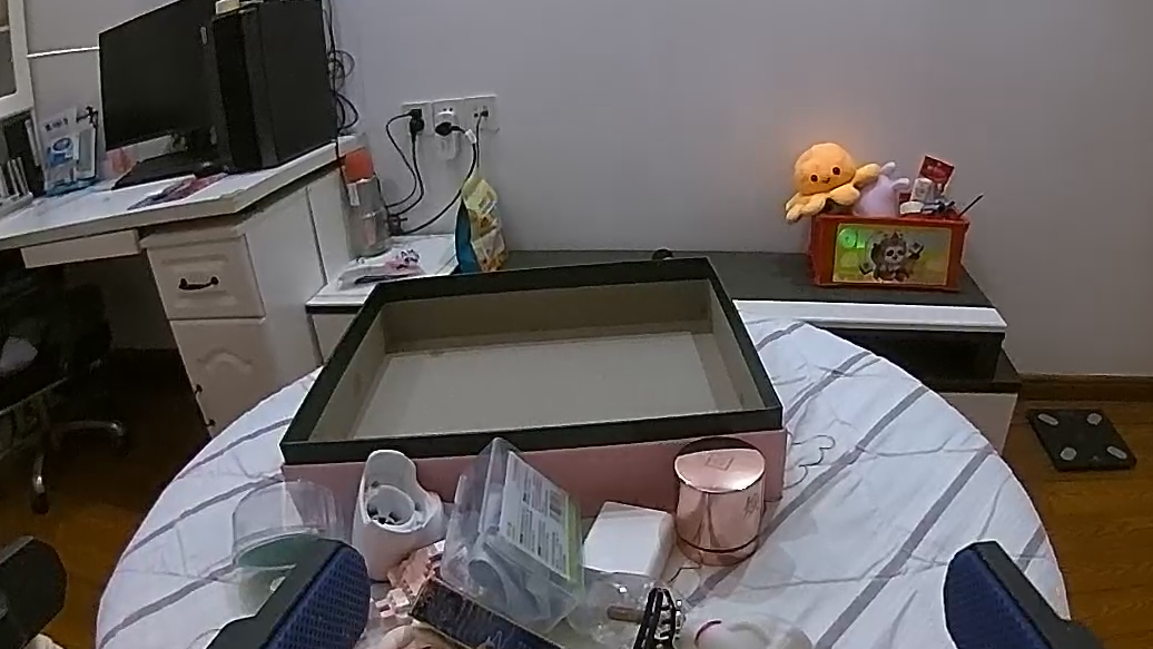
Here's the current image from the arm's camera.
Q: How wide must the gripper open to fit around the rose-gold cylindrical tin seen at x=719, y=517? Report lengths in meters. Reply in plain English.
A: Somewhere near 0.043m.
Q: Let me know the depth of the black-rimmed pink box seen at x=601, y=371. Report lengths in meters. Reply in plain English.
A: Around 0.513m.
Q: Tell me the distance between the camera and the rose-gold cylindrical tin seen at x=719, y=517. Report lengths in meters. Reply in plain English.
A: Roughly 0.329m.
Q: Sanity check: how long is the rose-gold cylindrical tin seen at x=719, y=517 really? Report lengths in meters. Reply in plain English.
A: Probably 0.066m.
